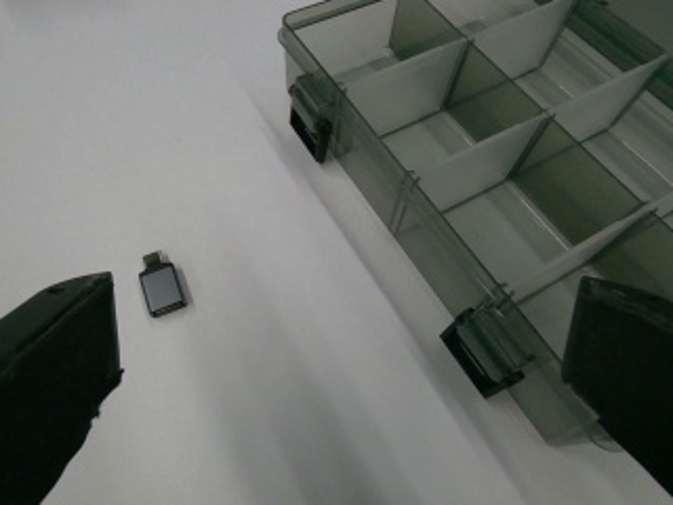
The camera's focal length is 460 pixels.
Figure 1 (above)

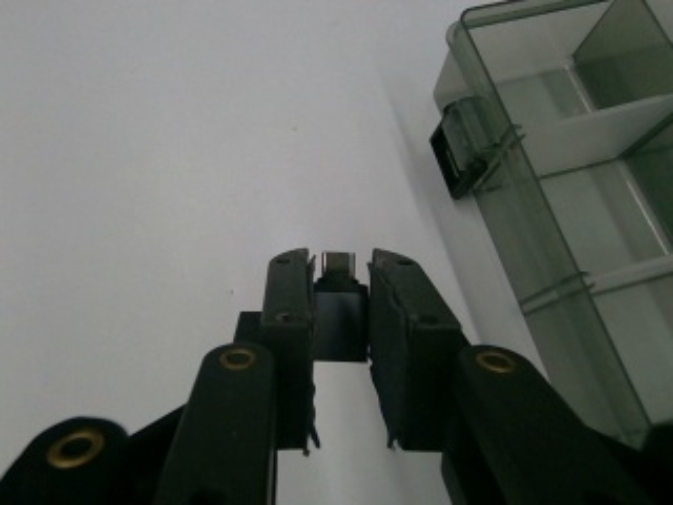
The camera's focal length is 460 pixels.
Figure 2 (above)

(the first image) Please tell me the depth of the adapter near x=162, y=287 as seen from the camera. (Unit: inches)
6.9 inches
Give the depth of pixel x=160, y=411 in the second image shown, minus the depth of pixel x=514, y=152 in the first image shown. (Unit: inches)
-1.5 inches
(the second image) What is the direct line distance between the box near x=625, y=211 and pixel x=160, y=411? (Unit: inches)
7.4 inches
